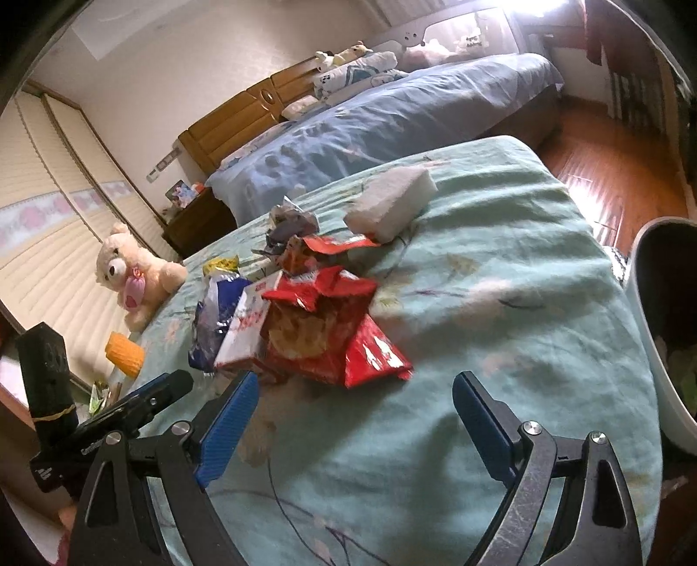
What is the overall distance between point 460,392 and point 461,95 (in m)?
0.830

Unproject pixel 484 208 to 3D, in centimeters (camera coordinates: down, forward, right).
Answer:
(-7.2, 18.6, 10.3)

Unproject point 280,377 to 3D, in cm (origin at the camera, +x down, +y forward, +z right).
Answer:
(5.4, 17.5, -5.0)

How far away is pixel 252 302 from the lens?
20.8cm

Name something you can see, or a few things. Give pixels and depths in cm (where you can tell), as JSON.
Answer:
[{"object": "white sponge block", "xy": [392, 205], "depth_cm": 20.2}, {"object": "white bin", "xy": [662, 331]}, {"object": "red snack bag", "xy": [323, 331], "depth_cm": 14.0}, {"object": "box", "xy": [244, 322], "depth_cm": 19.5}]

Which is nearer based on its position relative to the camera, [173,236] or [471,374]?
[471,374]

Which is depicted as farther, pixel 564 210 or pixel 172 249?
pixel 172 249

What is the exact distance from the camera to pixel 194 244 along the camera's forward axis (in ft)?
6.156

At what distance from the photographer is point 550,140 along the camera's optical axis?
39.09 inches

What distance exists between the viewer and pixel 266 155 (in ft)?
1.835

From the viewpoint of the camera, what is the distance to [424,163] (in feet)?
0.948

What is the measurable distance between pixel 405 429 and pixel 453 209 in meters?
0.172

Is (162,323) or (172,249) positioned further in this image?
(172,249)

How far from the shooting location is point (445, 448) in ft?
0.343

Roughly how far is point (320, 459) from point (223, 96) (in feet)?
8.976

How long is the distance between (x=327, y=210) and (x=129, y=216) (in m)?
1.906

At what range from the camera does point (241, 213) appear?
567mm

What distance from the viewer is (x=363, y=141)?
515 mm
